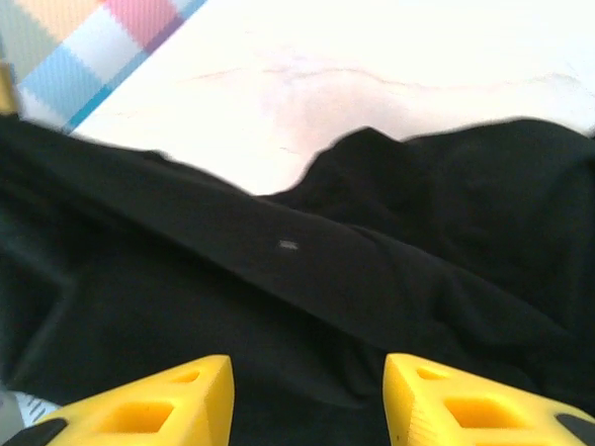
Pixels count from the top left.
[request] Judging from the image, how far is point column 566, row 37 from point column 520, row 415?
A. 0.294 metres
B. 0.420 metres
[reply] B
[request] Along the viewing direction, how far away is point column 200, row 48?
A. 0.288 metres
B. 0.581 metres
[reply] B
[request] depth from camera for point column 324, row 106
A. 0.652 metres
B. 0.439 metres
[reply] B
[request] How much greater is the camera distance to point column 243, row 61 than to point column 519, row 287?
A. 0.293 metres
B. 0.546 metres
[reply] A
